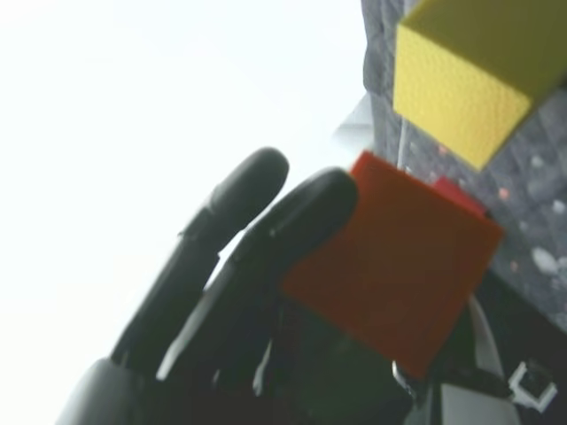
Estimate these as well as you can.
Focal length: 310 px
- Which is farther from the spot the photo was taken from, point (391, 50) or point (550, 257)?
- Point (550, 257)
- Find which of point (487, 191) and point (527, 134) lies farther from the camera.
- Point (487, 191)
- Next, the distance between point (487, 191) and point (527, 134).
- Approximately 7.8 cm
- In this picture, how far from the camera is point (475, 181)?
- Approximately 22.1 cm
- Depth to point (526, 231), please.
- Approximately 21.5 cm
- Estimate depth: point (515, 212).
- Approximately 21.0 cm
